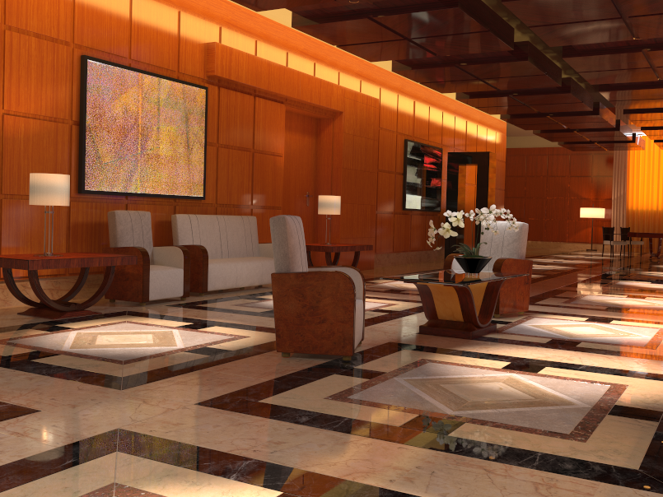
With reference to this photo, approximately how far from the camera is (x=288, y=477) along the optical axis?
271 centimetres

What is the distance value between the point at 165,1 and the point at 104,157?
2.19 meters

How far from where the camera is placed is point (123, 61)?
8.20 m

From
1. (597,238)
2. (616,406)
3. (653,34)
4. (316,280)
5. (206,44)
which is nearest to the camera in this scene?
(616,406)

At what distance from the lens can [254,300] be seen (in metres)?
8.16

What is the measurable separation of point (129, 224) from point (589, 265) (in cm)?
1210

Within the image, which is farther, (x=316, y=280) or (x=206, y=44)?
(x=206, y=44)

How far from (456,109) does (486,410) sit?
14.5 m

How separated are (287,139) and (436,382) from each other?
799cm

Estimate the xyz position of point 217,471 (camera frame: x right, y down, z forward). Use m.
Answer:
(-0.43, 0.83, 2.75)

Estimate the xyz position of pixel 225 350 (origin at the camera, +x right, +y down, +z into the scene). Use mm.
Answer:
(-744, 719, 5155)

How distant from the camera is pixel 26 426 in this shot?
10.7 feet

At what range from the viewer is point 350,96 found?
12.5 m

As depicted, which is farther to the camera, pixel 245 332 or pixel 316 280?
pixel 245 332

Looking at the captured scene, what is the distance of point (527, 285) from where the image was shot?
24.6 feet

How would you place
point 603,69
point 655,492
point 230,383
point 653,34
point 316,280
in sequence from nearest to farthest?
point 655,492 < point 230,383 < point 316,280 < point 653,34 < point 603,69

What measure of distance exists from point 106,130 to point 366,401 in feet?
17.4

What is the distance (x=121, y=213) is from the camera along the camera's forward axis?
7.73m

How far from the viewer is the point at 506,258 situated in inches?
286

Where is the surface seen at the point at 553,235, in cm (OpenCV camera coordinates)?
(817, -47, 2674)

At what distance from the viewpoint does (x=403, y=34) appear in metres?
9.14

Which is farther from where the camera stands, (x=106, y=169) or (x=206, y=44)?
(x=206, y=44)

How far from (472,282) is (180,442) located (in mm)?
3043
